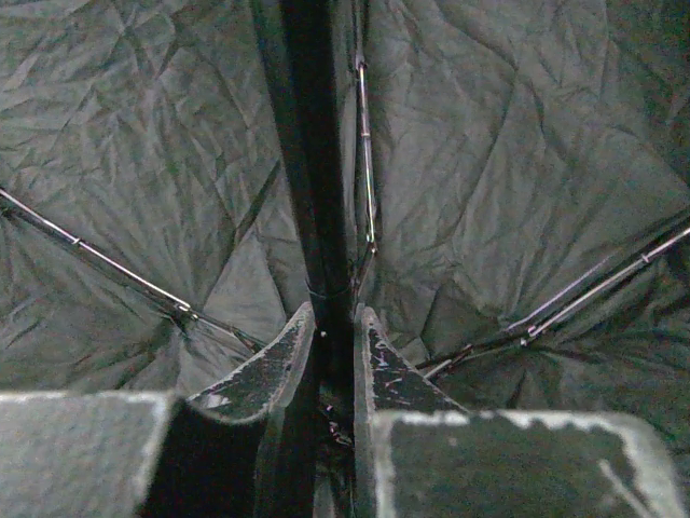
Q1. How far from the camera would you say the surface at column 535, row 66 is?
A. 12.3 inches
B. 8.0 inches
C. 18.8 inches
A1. A

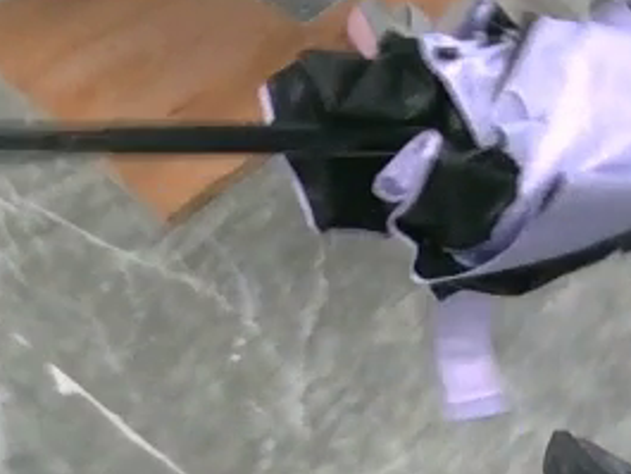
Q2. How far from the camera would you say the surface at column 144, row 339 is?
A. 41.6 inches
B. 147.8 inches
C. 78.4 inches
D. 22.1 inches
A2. D

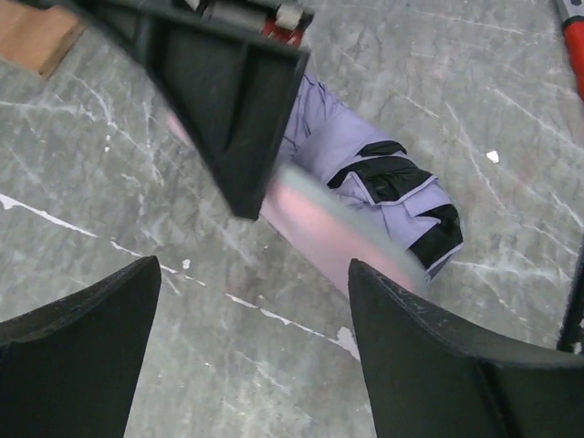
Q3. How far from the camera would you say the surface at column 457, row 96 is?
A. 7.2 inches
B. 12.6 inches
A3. B

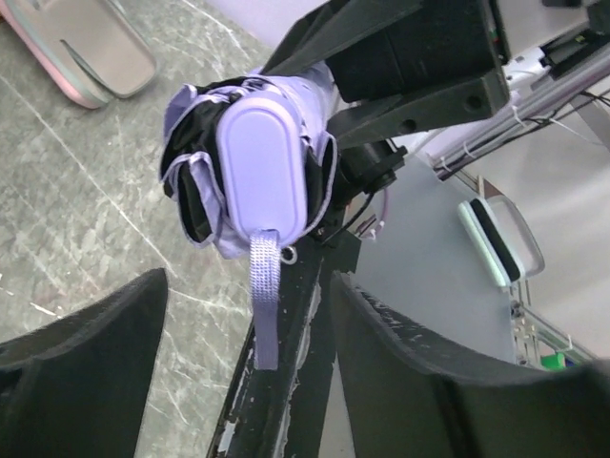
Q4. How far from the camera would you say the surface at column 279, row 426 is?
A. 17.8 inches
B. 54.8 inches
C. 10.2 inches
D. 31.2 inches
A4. A

